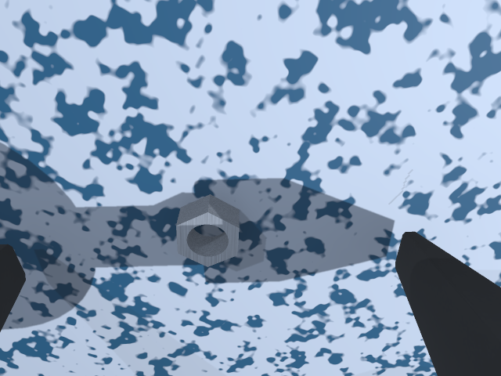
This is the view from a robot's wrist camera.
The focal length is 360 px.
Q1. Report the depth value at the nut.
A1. The depth is 0.102 metres.

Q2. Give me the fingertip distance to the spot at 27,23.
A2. It's 0.069 metres.

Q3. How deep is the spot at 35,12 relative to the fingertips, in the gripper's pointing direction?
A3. That'd be 0.005 metres.

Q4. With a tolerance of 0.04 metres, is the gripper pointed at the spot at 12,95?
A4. Nope

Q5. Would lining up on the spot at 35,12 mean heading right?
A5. Nope

